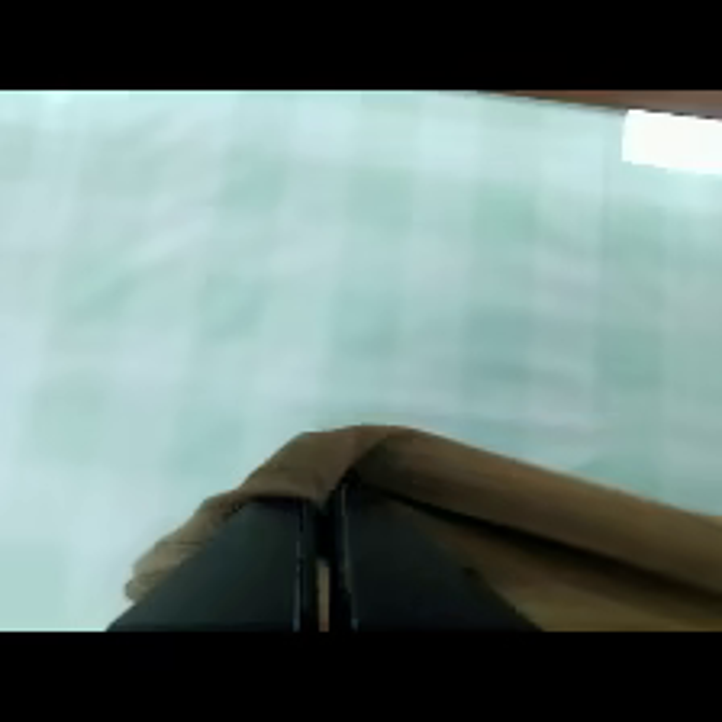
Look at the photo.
(1) Say the depth of pixel (x=688, y=365).
Solution: 44.2 cm
(2) Say the depth of pixel (x=549, y=178).
Solution: 46.5 cm
(3) Say the depth of pixel (x=626, y=385).
Solution: 43.9 cm
(4) Say the depth of pixel (x=526, y=294).
Solution: 45.0 cm
(5) Say the depth of pixel (x=101, y=146).
Solution: 46.0 cm
(6) Say the depth of pixel (x=272, y=188).
Solution: 45.8 cm
